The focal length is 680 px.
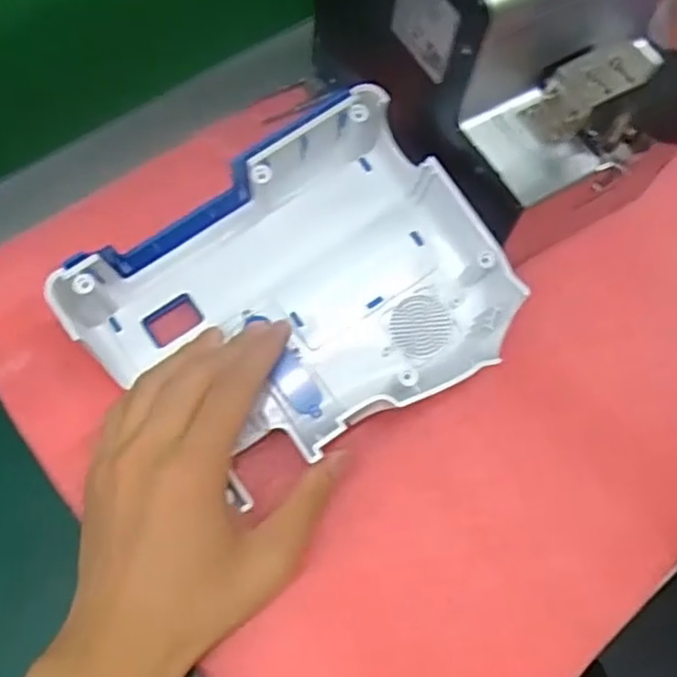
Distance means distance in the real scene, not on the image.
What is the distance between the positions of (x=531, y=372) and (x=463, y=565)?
0.105 m

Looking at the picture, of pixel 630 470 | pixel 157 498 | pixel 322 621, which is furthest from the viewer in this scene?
pixel 630 470

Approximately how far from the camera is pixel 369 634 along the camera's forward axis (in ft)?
0.990

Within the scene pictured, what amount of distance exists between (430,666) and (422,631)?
0.014 meters

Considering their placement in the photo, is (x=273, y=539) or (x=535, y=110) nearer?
(x=273, y=539)

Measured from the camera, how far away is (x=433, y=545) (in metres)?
0.316

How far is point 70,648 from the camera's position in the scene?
25.8 centimetres

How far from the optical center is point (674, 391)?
0.360 m

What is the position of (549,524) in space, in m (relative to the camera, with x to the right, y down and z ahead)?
(0.102, 0.089, 0.325)

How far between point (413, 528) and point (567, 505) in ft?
0.256

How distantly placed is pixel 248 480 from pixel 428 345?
0.361ft

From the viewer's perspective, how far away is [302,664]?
29.4 cm

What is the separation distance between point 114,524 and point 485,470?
0.568 feet

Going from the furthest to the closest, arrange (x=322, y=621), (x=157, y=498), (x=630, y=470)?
1. (x=630, y=470)
2. (x=322, y=621)
3. (x=157, y=498)

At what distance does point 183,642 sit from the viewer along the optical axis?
10.15 inches

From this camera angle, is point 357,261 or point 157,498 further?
point 357,261

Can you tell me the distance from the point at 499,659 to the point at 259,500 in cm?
12.8

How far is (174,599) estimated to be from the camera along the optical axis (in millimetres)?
254

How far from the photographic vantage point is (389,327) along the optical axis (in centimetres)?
33.8

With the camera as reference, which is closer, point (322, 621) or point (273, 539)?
point (273, 539)

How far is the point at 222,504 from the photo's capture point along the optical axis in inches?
10.45

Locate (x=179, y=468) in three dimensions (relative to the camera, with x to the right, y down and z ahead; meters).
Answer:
(-0.061, 0.050, 0.260)

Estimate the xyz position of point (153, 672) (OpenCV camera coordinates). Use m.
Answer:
(-0.069, 0.125, 0.252)
